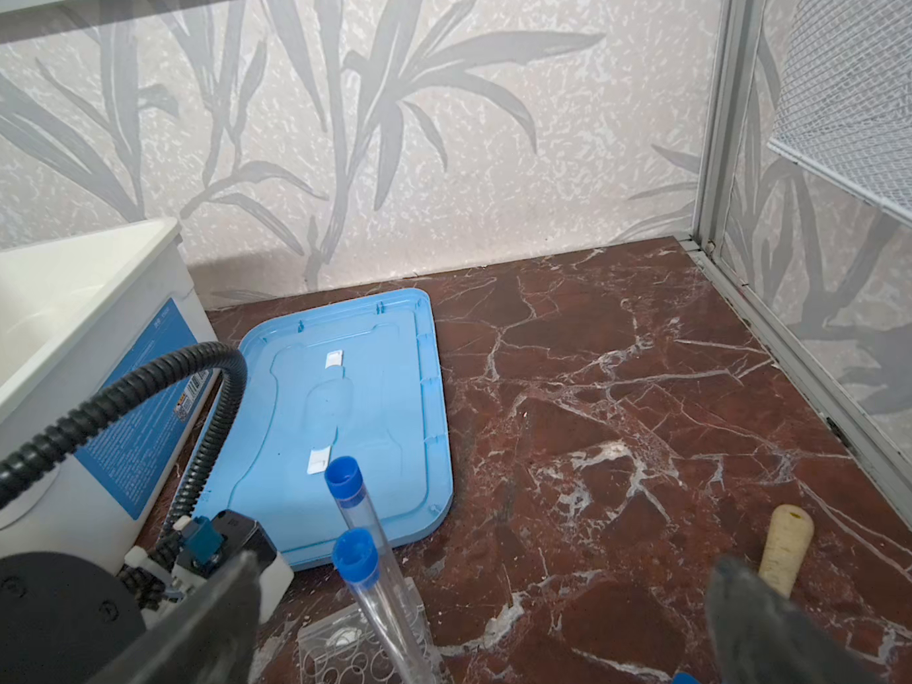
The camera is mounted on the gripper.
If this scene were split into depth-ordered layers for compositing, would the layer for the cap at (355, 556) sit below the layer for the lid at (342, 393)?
no
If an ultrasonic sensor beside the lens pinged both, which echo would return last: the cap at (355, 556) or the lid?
the lid
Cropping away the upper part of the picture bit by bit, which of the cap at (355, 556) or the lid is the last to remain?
the cap
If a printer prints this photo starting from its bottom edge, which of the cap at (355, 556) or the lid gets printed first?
the cap
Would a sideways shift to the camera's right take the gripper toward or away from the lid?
away from
